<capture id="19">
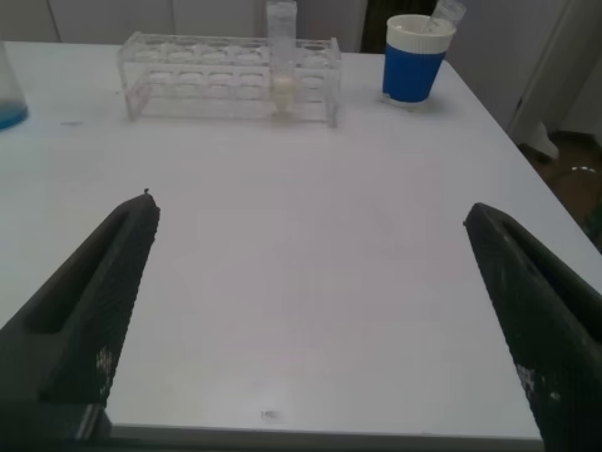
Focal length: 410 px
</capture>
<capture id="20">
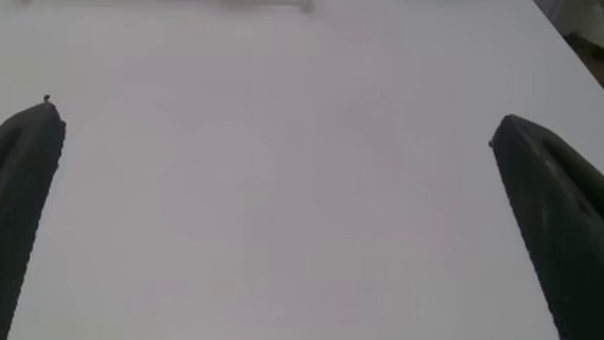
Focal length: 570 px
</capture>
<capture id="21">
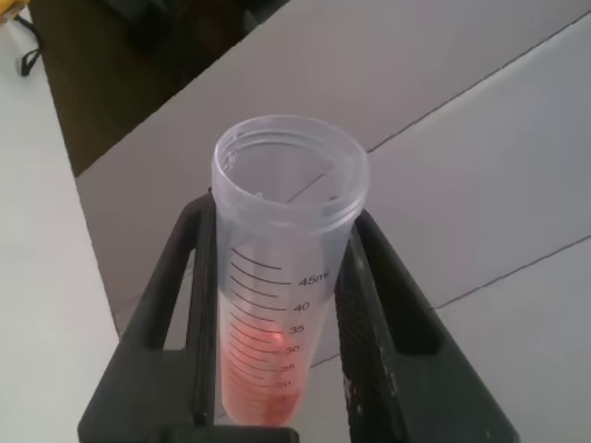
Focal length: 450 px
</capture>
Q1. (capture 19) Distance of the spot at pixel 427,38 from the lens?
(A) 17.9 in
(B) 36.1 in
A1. A

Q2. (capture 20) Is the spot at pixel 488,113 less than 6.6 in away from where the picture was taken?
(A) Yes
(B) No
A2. B

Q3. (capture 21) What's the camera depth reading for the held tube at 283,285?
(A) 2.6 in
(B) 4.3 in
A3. B

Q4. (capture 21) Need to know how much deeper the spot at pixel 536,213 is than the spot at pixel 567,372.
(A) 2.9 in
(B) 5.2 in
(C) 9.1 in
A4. C

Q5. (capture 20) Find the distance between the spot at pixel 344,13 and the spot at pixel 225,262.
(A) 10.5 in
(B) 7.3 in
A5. A

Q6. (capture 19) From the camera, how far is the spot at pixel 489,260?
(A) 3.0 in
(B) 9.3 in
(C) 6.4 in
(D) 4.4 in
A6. D

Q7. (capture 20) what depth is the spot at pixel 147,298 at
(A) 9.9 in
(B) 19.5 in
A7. A

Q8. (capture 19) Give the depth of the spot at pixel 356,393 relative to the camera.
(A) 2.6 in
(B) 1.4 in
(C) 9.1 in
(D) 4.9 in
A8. C

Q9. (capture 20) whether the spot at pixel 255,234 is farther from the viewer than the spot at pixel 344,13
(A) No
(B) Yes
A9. A

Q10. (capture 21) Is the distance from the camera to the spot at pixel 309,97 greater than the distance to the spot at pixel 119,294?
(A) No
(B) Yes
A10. A

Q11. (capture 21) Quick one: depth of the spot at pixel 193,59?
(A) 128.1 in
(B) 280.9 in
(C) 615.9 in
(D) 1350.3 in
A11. A

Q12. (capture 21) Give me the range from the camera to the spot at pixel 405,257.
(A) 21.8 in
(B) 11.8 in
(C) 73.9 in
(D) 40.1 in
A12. D

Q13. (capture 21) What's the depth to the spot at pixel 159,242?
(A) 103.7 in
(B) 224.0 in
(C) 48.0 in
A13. C

